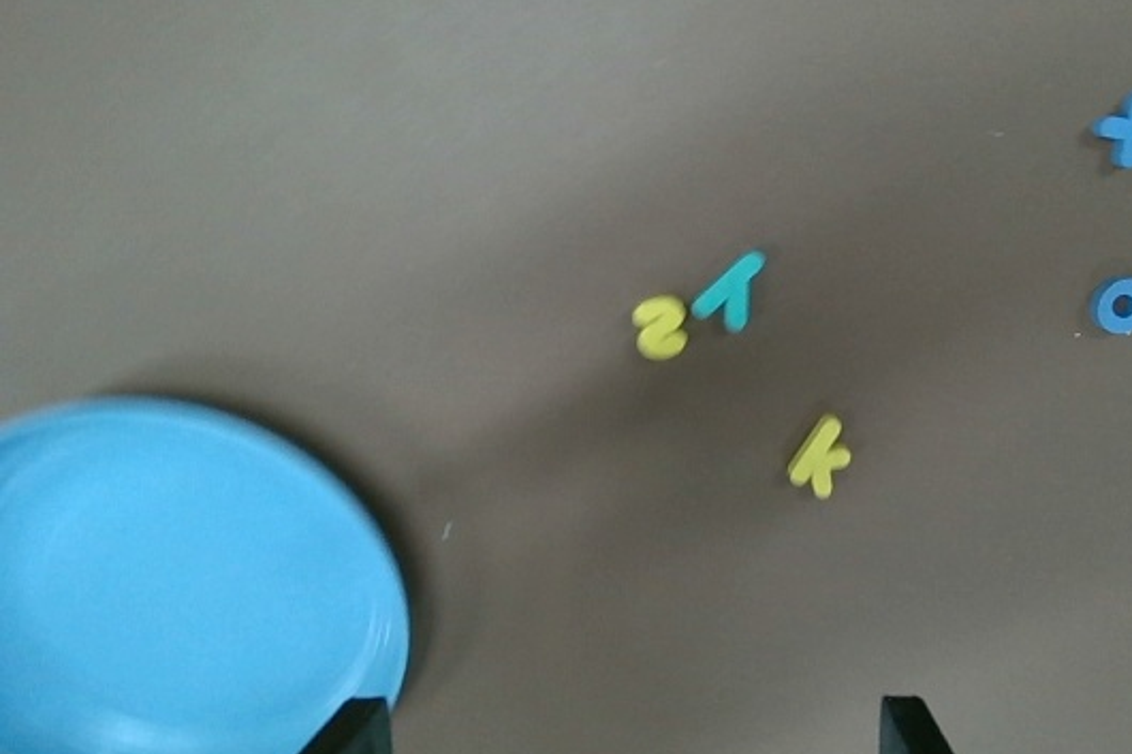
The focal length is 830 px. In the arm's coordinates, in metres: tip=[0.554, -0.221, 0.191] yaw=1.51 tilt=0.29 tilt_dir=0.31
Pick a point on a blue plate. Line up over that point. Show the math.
Blue plate: at (174, 607)
Where the gripper would land: (613, 384)
Offset right in the image ≈ -0.196 m
Offset up in the image ≈ -0.089 m
Image right, in the arm's axes = (cos(yaw), sin(yaw)) = (cos(1.51), sin(1.51)) = (0.061, 0.998)
Image up, in the arm's axes = (-sin(yaw), cos(yaw)) = (-0.998, 0.061)
Move = offset right × image right + offset up × image up = -0.196 × (0.061, 0.998) + (-0.089) × (-0.998, 0.061) = (0.077, -0.201) m
Goal = tip + move = (0.554, -0.221) + (0.077, -0.201) = (0.631, -0.422) m
Distance to move = √(0.077² + (-0.201)²) = 0.215 m
Lined up already (within 0.02 m)? 0.215 ≥ 0.02, so no
